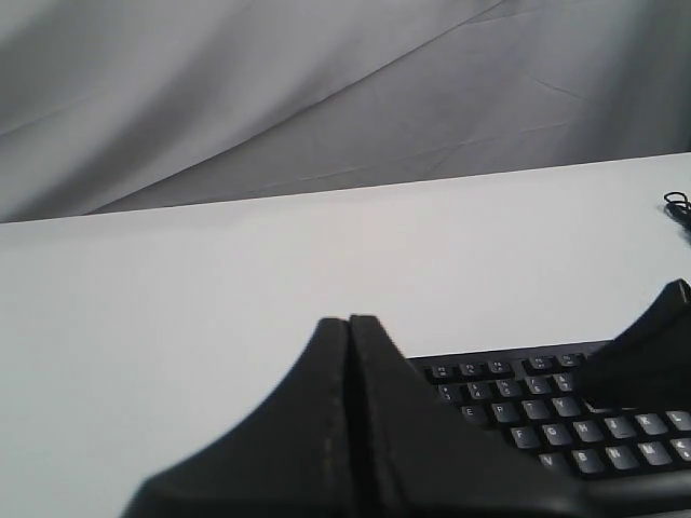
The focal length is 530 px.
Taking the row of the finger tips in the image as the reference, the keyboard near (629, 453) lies below it.
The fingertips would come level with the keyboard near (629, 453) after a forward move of 141 millimetres.
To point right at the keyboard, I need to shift 161 millimetres to the right and 152 millimetres down.
